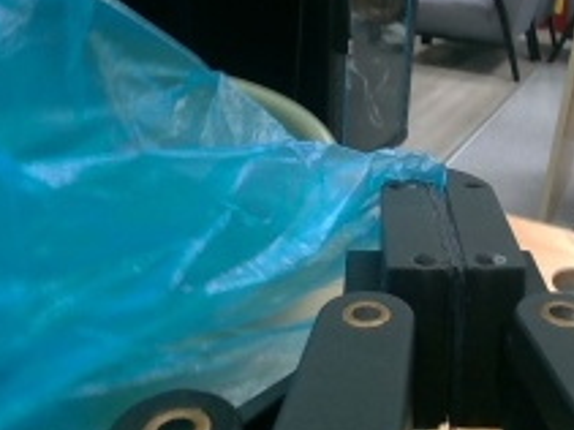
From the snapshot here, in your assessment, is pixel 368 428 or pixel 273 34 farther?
pixel 273 34

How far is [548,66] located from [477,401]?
3.852m

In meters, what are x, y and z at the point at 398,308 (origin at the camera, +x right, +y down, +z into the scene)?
(0.014, 0.012, 0.072)

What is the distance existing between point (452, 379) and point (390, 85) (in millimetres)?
2071

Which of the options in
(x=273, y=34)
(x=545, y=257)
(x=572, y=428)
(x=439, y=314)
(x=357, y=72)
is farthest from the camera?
(x=357, y=72)

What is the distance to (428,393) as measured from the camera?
0.270 feet

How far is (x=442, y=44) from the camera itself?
12.604 feet

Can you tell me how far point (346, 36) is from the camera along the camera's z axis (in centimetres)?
162.2

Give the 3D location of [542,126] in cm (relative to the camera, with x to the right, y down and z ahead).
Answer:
(117.0, -40.4, 255.0)

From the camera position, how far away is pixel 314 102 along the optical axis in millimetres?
1613

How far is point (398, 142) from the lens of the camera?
226.8cm

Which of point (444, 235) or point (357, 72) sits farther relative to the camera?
point (357, 72)

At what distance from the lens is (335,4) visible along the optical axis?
1524 mm

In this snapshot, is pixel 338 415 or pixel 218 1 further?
pixel 218 1

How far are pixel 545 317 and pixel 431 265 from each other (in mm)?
18

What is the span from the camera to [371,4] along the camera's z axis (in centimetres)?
175.9

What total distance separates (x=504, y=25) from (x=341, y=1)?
2.017 m

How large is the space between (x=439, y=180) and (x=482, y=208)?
26mm

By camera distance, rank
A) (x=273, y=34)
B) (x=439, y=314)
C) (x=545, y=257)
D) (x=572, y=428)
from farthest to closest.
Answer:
(x=273, y=34)
(x=545, y=257)
(x=439, y=314)
(x=572, y=428)

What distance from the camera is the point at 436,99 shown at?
2.880m

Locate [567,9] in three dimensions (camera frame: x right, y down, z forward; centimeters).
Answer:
(185.2, -136.4, 361.9)

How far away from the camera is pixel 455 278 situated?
0.263 feet
